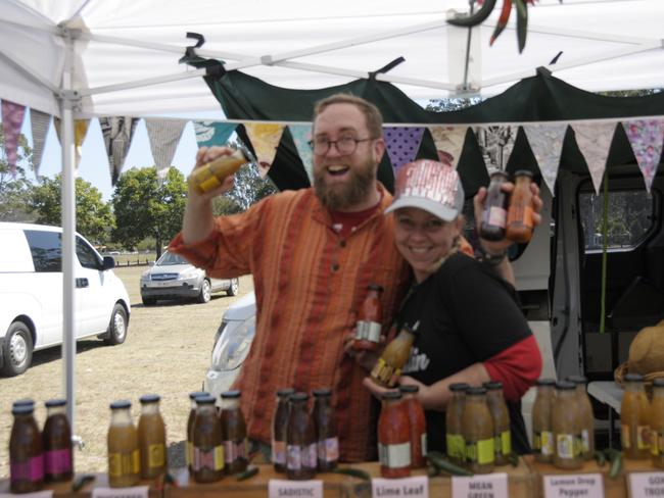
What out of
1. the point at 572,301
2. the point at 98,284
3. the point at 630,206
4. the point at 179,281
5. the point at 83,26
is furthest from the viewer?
the point at 179,281

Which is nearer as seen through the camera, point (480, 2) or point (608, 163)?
point (480, 2)

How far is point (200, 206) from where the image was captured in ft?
7.07

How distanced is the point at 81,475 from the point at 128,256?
2945 inches

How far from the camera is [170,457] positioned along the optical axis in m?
5.34

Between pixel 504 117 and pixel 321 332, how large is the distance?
2.57 m

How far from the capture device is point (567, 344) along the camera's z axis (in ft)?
16.2

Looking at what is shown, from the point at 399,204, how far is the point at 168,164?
8.67 ft

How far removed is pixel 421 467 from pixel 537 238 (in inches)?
124

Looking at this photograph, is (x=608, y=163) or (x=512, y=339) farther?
(x=608, y=163)

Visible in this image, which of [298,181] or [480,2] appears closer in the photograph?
[480,2]

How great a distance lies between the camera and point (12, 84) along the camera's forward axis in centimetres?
345

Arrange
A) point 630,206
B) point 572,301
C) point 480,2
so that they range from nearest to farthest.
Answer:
point 480,2 < point 572,301 < point 630,206

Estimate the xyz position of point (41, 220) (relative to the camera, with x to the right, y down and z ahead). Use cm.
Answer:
(-1857, -179, 3978)

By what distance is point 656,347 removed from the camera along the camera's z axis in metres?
3.60

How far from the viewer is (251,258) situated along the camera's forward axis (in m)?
2.32

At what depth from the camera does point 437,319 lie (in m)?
1.87

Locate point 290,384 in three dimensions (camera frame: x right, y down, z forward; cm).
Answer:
(-14, 46, 210)

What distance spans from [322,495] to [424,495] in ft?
0.92

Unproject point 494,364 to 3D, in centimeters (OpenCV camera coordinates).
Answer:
(47, 33, 178)

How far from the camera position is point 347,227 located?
2.21 meters

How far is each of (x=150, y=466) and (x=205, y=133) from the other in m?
2.49

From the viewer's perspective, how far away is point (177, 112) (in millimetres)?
4984
